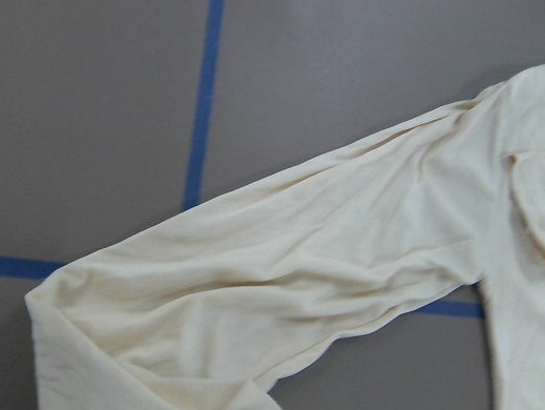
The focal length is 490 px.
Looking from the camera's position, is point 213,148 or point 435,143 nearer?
point 213,148

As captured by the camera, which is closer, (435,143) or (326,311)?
(326,311)

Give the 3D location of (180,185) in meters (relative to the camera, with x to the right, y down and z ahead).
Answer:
(-0.054, -0.011, 0.281)

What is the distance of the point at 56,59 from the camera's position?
269 millimetres

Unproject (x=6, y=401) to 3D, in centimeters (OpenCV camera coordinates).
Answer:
(-12.5, 9.3, 22.6)

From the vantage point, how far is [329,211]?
0.998 feet

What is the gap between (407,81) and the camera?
35.6cm

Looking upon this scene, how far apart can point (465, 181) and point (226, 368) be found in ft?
0.685

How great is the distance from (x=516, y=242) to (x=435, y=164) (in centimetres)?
8.3

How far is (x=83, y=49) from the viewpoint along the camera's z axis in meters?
0.276

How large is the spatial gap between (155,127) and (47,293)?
0.358 feet

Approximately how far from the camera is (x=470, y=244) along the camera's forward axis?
0.338 metres

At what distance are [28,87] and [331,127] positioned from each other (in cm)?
18.4

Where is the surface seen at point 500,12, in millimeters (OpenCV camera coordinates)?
(186, -158, 405)

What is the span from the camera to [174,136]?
286 millimetres

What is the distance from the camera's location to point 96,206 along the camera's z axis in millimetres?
262

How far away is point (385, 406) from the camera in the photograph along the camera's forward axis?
29.8 cm

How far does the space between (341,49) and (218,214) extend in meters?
0.152

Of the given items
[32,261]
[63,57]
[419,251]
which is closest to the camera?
[32,261]

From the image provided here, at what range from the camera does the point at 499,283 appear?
34.3 centimetres

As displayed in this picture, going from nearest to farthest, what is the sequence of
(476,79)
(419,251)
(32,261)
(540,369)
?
(32,261), (419,251), (540,369), (476,79)

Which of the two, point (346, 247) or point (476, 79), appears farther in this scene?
point (476, 79)

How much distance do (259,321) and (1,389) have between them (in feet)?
0.429
